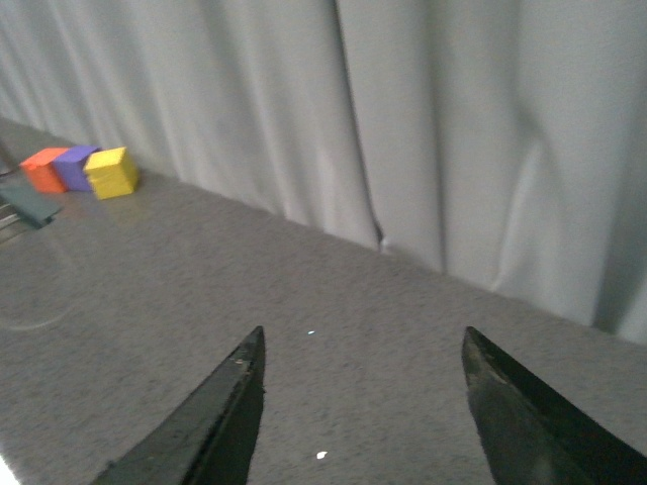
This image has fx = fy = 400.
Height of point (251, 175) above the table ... 6 centimetres
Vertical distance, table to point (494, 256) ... 4 centimetres
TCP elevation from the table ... 25 centimetres
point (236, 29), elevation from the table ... 26 centimetres
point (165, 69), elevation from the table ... 20 centimetres
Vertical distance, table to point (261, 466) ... 0 centimetres
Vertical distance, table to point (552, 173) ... 16 centimetres
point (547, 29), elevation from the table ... 27 centimetres
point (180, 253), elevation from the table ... 0 centimetres
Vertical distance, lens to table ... 33 centimetres
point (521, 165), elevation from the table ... 15 centimetres
